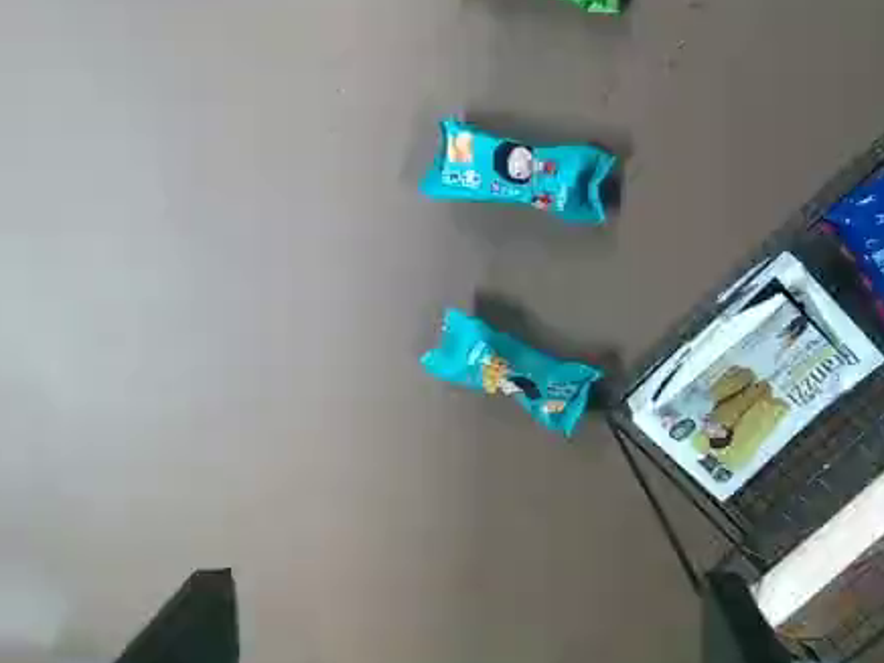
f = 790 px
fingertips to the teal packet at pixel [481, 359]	0.397m
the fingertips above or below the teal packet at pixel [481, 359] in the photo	below
